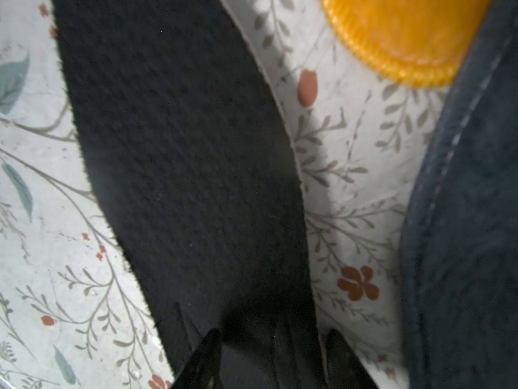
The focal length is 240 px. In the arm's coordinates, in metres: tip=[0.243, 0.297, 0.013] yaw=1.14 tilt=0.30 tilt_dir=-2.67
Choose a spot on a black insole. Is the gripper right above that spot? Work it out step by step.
Black insole: at (183, 142)
Spot straight below the gripper: (277, 343)
Error right in the picture ≈ -0.031 m
Error up in the picture ≈ 0.072 m
Picture right, in the arm's axes = (cos(yaw), sin(yaw)) = (cos(1.14), sin(1.14)) = (0.418, 0.909)
Picture up, in the arm's axes = (-sin(yaw), cos(yaw)) = (-0.909, 0.418)
Move = error right × picture right + error up × picture up = -0.031 × (0.418, 0.909) + 0.072 × (-0.909, 0.418) = (-0.078, 0.002) m
New position = tip + move = (0.243, 0.297) + (-0.078, 0.002) = (0.165, 0.299) m
Distance to move = √((-0.078)² + 0.002²) = 0.078 m
Lined up (within 0.02 m)? 0.078 ≥ 0.02, so no
